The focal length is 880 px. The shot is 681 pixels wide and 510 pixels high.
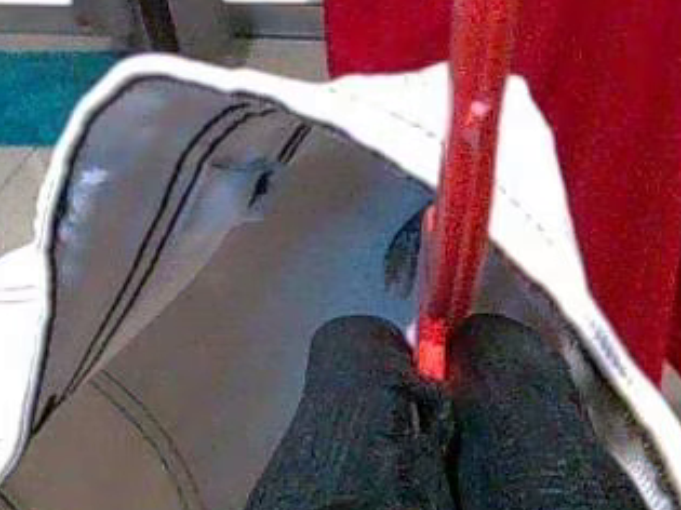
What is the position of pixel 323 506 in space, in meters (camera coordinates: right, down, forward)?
(-0.001, 0.018, 0.063)

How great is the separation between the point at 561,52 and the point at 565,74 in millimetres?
14

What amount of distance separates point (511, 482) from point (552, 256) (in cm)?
3.3

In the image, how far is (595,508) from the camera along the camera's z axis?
0.063 meters

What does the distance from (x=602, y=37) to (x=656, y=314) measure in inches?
7.97

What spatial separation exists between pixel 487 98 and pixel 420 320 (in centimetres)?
2.6

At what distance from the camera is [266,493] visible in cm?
6.7

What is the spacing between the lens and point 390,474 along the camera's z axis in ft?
0.214

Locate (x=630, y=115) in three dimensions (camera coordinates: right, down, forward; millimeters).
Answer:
(171, -82, 515)

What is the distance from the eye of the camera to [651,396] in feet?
0.292

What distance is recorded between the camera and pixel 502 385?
76 mm

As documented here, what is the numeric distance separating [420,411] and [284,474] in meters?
0.013

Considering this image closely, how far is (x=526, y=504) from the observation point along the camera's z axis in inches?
2.52

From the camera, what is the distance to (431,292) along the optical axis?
3.52 inches

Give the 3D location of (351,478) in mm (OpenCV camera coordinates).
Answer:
(1, 17, 65)

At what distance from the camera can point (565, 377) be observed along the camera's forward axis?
0.079m

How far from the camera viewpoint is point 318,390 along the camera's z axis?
0.078 m
